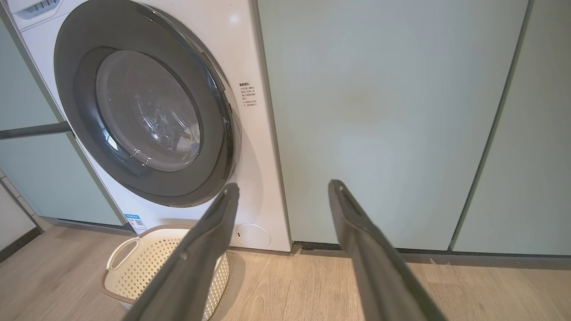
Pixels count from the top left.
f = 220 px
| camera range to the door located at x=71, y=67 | 47.9 centimeters |
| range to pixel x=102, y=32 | 42.3 centimeters |
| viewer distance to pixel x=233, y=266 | 67.3 centimeters |
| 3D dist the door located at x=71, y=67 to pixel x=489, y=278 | 115.9 centimeters |
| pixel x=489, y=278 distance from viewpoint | 54.6 centimeters |
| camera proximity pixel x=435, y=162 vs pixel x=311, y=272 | pixel x=435, y=162 |
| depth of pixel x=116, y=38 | 42.8 centimeters |
